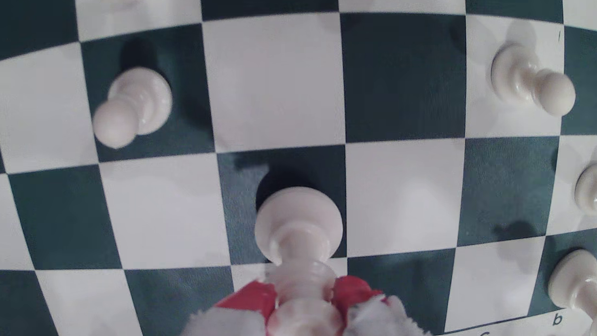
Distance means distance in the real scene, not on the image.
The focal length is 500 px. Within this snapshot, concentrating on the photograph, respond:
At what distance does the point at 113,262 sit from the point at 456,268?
116mm

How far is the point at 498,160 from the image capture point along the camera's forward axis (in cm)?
14.8

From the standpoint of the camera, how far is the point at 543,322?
6.84 inches

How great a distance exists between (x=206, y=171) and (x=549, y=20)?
11.7cm

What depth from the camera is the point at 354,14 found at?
5.12 inches

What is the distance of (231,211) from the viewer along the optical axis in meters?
0.150

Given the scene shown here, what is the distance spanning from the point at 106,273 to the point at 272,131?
7.5 cm

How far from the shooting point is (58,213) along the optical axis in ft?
0.485

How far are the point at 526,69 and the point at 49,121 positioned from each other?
0.142 meters

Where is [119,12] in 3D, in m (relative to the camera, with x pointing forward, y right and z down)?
(0.126, -0.050, -0.044)

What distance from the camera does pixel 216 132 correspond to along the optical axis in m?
0.141

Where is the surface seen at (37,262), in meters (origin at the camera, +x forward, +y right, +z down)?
(0.154, -0.093, 0.033)

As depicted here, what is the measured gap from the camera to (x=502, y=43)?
0.440ft

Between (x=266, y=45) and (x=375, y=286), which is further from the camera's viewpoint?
(x=375, y=286)

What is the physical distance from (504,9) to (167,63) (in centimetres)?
10.0

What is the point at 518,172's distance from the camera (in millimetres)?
150

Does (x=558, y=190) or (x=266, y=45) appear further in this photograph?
(x=558, y=190)

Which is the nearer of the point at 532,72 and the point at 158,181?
the point at 532,72

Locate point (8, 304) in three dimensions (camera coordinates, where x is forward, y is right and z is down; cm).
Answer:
(16.1, -11.5, 5.3)

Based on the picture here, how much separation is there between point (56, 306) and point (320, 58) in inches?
5.08

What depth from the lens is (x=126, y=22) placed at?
0.418ft
